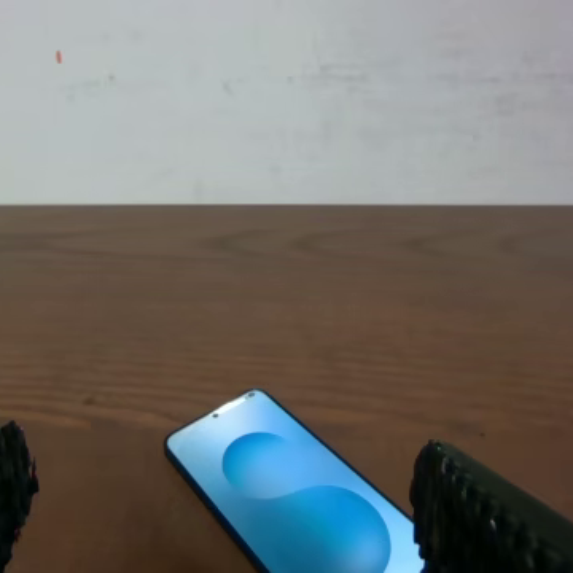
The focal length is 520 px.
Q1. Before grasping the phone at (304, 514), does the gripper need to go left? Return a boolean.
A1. false

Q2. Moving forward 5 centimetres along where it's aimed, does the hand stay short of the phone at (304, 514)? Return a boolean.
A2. true

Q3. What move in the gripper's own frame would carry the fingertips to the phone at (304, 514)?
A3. right 4.2 centimetres, down 14.6 centimetres, forward 11.2 centimetres

